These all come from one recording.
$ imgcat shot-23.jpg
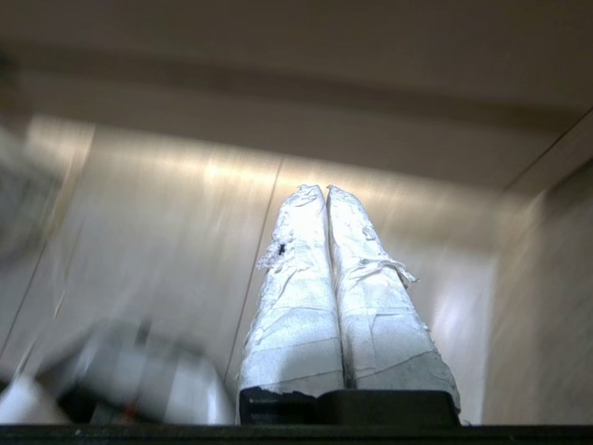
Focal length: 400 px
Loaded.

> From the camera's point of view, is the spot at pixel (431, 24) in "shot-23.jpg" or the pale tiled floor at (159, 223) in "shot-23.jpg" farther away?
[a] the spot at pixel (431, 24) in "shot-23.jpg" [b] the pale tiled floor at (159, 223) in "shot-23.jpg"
b
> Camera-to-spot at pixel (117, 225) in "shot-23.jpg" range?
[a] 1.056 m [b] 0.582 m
a
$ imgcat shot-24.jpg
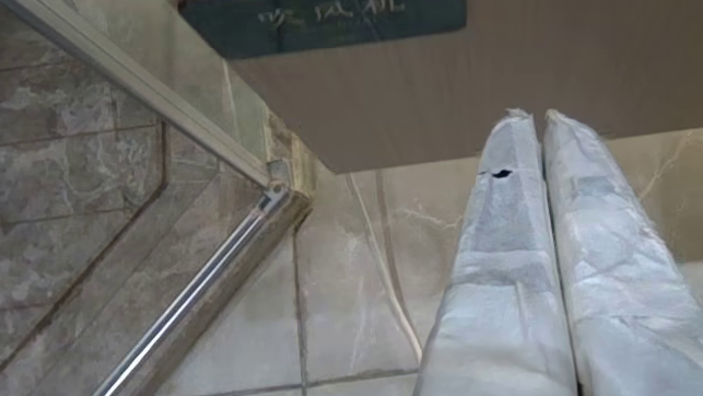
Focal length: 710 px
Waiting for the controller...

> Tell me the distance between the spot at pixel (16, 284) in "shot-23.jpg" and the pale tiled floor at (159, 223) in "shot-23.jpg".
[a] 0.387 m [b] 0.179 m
a
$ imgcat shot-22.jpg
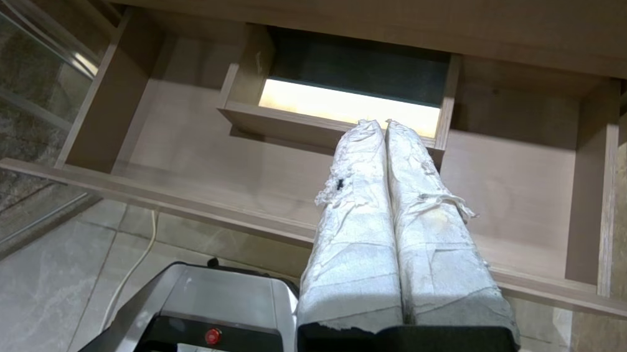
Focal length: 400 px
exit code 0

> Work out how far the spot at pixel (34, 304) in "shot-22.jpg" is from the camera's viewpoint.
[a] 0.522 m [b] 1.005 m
b
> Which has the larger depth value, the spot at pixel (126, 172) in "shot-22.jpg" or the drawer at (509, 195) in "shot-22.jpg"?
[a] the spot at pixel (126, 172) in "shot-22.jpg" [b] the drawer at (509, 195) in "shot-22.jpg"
a
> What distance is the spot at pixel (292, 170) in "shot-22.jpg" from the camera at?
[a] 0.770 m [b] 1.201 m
a
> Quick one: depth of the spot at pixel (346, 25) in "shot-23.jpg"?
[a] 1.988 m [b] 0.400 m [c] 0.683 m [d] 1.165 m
b
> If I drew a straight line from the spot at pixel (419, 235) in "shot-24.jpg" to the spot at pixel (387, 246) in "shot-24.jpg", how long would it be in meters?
0.028 m.
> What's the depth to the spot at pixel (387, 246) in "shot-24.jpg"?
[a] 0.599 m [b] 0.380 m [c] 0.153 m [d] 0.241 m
a
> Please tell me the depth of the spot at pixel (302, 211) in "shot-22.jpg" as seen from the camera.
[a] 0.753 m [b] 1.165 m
a
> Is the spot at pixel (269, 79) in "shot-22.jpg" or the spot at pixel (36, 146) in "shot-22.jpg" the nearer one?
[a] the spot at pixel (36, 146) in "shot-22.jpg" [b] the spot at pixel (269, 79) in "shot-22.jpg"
b
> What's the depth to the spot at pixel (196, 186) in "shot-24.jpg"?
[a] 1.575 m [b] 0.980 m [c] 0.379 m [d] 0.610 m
d
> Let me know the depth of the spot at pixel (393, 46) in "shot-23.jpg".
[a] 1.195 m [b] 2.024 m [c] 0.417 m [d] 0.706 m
c
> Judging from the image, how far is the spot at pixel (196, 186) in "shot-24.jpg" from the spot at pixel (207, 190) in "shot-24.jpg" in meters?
0.011 m.
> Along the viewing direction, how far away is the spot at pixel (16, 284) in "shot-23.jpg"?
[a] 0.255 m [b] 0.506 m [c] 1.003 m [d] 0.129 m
c
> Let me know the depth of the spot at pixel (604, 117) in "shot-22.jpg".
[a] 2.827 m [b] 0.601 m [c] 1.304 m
b
